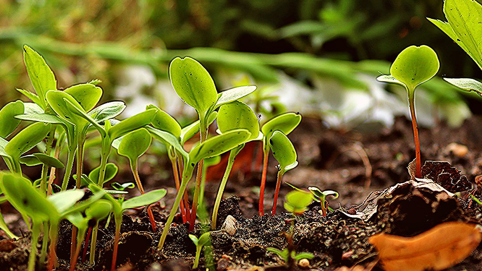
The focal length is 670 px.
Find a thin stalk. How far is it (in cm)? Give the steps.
Pixel: (199, 174)
Opposite edges: (192, 230), (205, 115)
Span in the image = sqrt((205 - 192)^2 + (230 - 115)^2) = 116 px
Real span ≈ 4.1 cm
Distance = focal length * real span / span in the image = 670 * 4.1 / 116 = 23.7 cm
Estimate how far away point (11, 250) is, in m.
0.223
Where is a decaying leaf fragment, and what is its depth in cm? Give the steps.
Pixel: (425, 250)
Opposite edges: (381, 260), (481, 236)
Span in the image = sqrt((481 - 381)^2 + (260 - 236)^2) = 103 px
Real span ≈ 3.0 cm
Distance = focal length * real span / span in the image = 670 * 3.0 / 103 = 19.5 cm
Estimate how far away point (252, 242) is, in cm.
23.8
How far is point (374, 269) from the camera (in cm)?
20.8
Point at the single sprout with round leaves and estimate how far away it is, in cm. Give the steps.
Pixel: (410, 78)
Opposite edges: (413, 46), (416, 177)
Span in the image = sqrt((416 - 413)^2 + (177 - 46)^2) = 131 px
Real span ≈ 4.4 cm
Distance = focal length * real span / span in the image = 670 * 4.4 / 131 = 22.5 cm
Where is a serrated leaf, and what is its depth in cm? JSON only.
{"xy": [476, 33], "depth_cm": 22.2}
